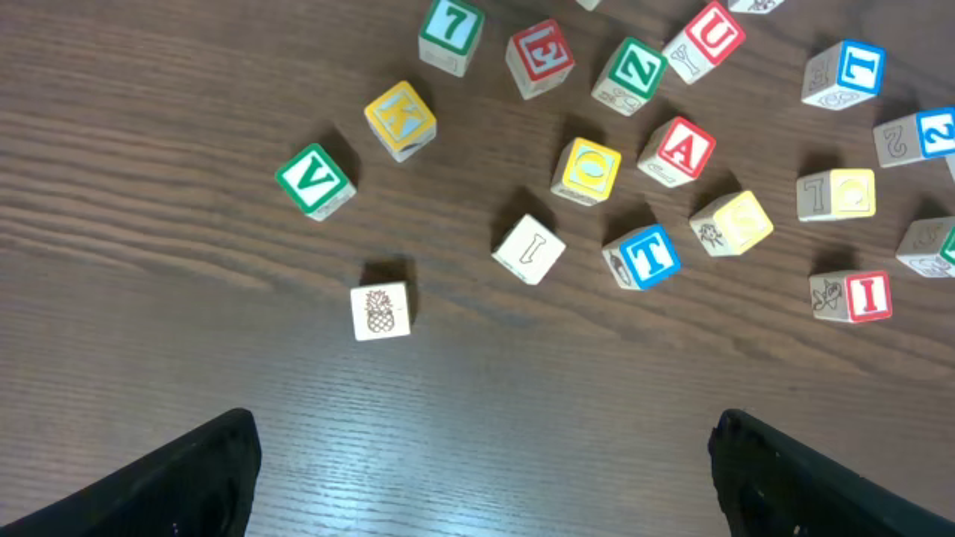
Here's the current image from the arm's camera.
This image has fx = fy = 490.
Rotate the picture so its right edge becomes the top. Is the yellow block near (x=740, y=217) now above or below the yellow-topped cube near (x=403, y=121)?

Above.

Which side of the image, right or left, is nearer to the yellow block near (x=740, y=217)?

Right.

If I crop the image to keep only what lies left of the gripper, will the yellow-topped cube near (x=403, y=121) still be in the crop?

Yes.

